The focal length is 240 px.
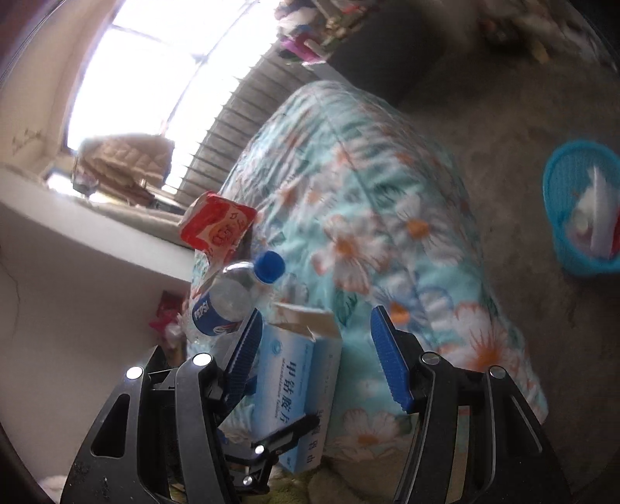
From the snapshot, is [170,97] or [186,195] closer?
[170,97]

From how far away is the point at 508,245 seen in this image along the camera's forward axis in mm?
462

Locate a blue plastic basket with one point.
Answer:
[581,217]

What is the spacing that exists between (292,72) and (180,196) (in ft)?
5.898

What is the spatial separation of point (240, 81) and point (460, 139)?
2.014 meters

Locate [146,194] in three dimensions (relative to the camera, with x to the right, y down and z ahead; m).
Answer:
(-1.466, -0.525, 1.624)

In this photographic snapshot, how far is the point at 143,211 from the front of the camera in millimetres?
1593

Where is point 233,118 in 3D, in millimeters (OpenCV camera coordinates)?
(-820, -1332, 1958)

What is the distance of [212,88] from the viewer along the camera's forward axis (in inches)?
66.02

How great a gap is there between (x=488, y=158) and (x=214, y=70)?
2.268 metres

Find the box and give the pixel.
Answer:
[298, 380]

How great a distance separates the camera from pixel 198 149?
6.788 ft

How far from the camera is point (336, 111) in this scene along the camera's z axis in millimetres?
262

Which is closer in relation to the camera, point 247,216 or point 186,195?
point 247,216

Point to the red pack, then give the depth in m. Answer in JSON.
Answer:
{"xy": [217, 229], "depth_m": 0.379}

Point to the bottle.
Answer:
(229, 299)

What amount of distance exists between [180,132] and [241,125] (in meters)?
0.641

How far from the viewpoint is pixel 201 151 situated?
209.1cm

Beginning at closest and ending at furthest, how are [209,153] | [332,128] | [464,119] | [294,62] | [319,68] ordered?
1. [332,128]
2. [464,119]
3. [319,68]
4. [294,62]
5. [209,153]

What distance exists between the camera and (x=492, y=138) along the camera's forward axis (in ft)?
1.789

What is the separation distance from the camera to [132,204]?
5.099 ft
